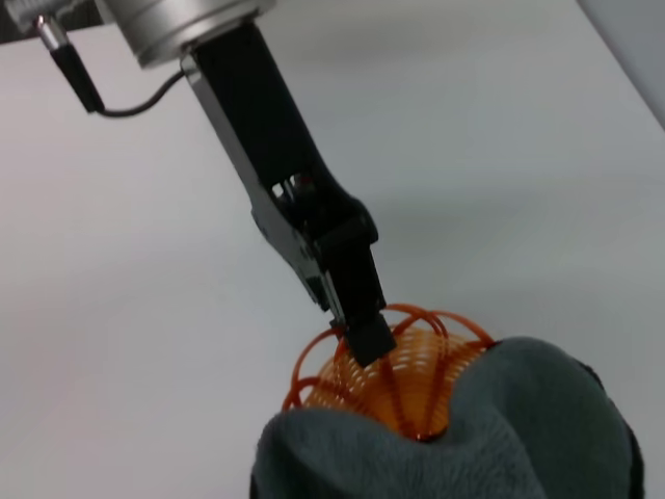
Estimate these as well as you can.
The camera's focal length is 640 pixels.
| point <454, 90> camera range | 49.2 cm |
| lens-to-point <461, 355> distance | 25.1 cm |
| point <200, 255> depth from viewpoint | 44.2 cm |
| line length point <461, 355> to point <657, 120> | 33.2 cm |
